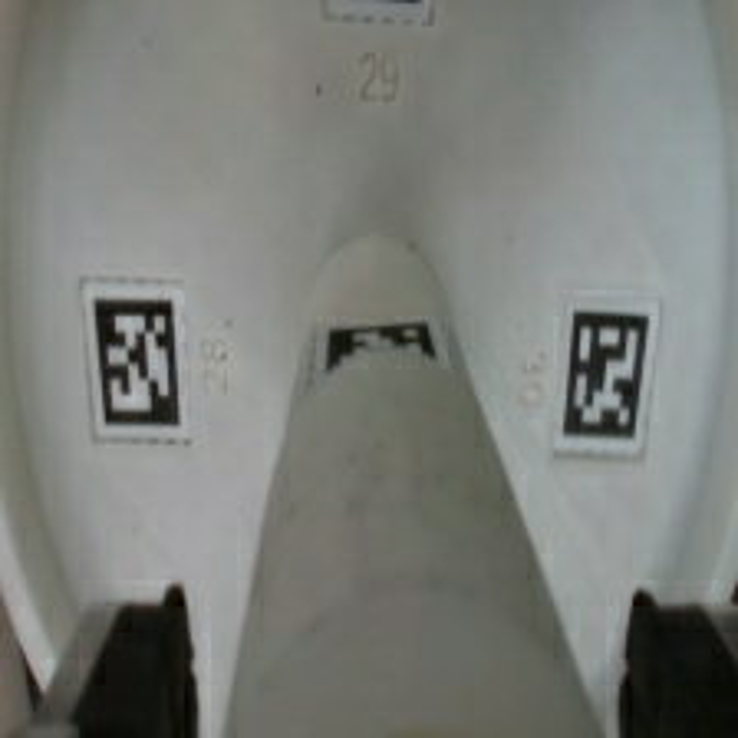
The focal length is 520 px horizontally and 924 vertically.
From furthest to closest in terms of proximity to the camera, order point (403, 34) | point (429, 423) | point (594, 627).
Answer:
point (594, 627)
point (403, 34)
point (429, 423)

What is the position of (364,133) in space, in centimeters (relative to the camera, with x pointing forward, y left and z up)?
(12.9, 0.3, 3.2)

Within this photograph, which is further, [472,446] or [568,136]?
[568,136]

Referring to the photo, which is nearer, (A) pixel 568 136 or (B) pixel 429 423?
(B) pixel 429 423

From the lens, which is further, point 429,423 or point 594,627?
point 594,627

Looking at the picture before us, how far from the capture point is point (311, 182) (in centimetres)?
13.1

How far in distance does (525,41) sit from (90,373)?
0.121 meters

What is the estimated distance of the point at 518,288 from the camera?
13.7 cm

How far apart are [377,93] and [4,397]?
0.343ft

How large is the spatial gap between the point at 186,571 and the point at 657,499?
0.444ft

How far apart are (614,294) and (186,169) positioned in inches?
4.40

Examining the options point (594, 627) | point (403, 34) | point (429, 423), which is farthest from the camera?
point (594, 627)

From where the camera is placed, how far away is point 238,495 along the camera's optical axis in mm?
147

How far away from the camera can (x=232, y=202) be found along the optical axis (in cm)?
13.2

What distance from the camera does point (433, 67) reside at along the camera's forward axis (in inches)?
4.99

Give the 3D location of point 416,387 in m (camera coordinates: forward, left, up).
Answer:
(0.075, -0.006, -0.002)

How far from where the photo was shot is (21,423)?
0.457 ft

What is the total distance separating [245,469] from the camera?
145mm

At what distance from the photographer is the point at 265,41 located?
0.125 metres

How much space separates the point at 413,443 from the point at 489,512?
0.011 m

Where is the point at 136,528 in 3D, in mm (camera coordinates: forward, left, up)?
(147, 67, -26)

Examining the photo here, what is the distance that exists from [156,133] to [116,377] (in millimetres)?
39

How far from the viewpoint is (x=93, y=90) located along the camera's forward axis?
126 mm
